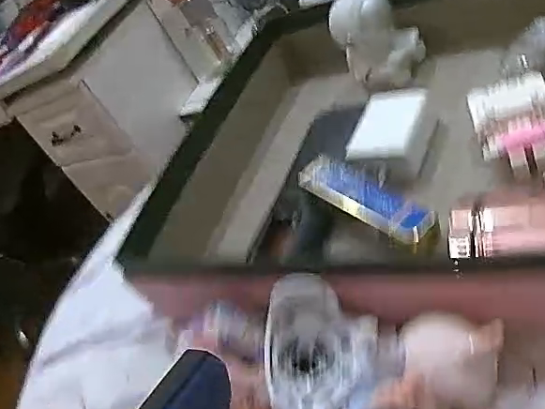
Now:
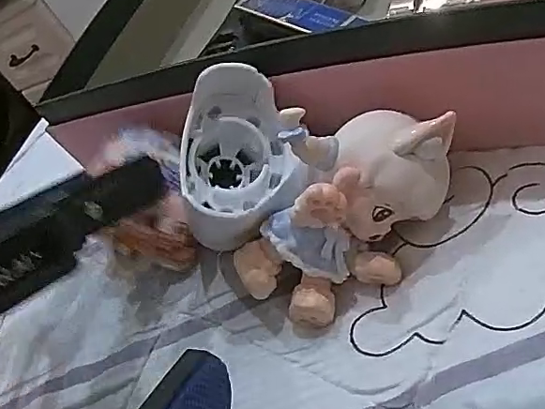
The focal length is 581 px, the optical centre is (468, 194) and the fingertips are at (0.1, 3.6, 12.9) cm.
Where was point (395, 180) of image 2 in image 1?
[454, 387]
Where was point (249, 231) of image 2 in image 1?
out of view
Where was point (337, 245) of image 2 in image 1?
out of view
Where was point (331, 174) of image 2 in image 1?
[399, 380]
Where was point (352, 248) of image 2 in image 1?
out of view
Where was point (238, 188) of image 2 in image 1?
[315, 374]
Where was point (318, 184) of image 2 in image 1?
[388, 389]
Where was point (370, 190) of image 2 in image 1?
[432, 394]
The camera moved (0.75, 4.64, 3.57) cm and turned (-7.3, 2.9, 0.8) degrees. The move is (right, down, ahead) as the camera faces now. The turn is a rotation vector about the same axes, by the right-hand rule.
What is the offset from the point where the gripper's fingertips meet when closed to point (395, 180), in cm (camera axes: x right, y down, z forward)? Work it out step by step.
Match in image 1: (454, 387)
Lens distortion: small
Without the rotation = (454, 387) rotated by (7.3, -2.9, -0.8) degrees = (428, 308)
Shift in y = 308 - 180 = 128 px
Pixels from centre = 308 - 194 = 114 px
Depth = (focal length · move down - pixels from centre · move ahead) / shift = (581 · 4.64 - 114 · 3.57) / 128 = (2695.84 - 406.98) / 128 = 2288.86 / 128 = 17.9 cm
Right of the camera = (x - centre x) · depth / focal length = (395 - 468) · 17.9 / 581 = -2.2 cm
Down from the camera = (y - centre y) · depth / focal length = (180 - 194) · 17.9 / 581 = -0.4 cm
From the fingertips = (right, down, depth) - fingertips = (-2.2, -0.4, 17.9) - (0.1, 3.6, 12.9) = (-2.3, -4.0, 5.0) cm
If I closed now, would that point be between the fingertips? no
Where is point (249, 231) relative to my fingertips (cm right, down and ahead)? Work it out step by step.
Match in image 1: out of view, so can't triangulate
Estimated depth ≈ 17.7 cm
Right of the camera ≈ -7.0 cm
Down from the camera ≈ 1.2 cm
From the fingertips = (right, down, depth) - fingertips = (-7.0, 1.2, 17.7) - (0.1, 3.6, 12.9) = (-7.1, -2.4, 4.8) cm
If I closed now, would that point be between the fingertips? no
